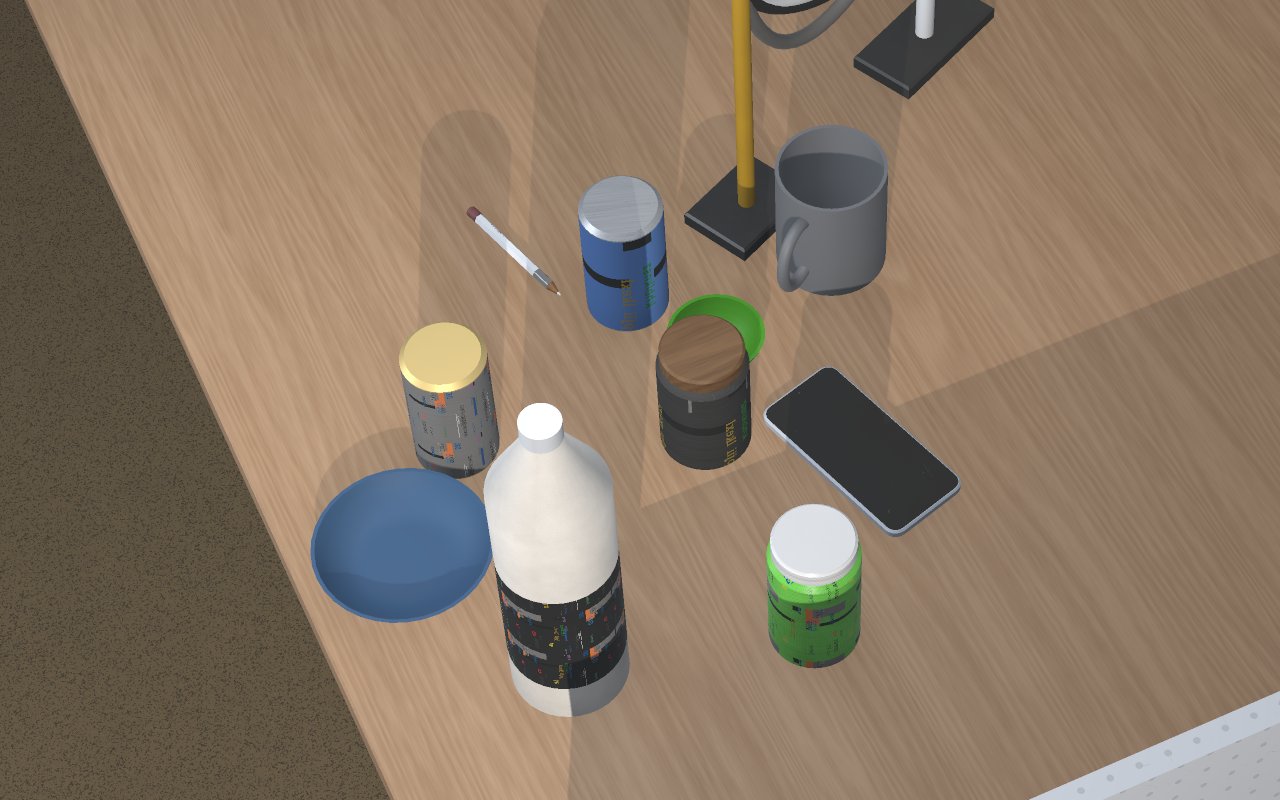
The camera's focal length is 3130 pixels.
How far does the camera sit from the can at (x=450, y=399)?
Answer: It's 7.6 ft away.
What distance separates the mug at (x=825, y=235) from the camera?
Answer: Estimated at 8.0 ft.
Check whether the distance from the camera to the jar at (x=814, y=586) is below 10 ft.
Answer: yes
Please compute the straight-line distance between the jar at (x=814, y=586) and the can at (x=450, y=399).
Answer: I'd say 1.0 ft.
